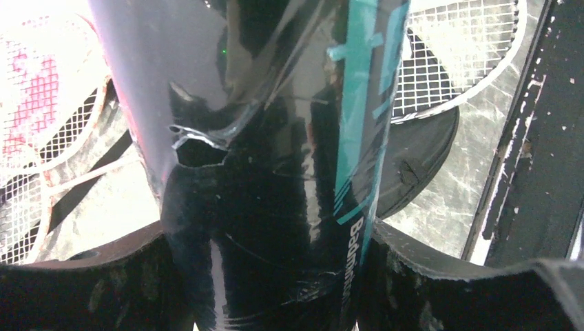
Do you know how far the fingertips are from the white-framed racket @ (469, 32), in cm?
approximately 25.4 cm
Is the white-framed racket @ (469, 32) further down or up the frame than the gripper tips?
up
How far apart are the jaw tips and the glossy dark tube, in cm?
approximately 10.3 cm
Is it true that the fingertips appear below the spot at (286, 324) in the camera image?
no
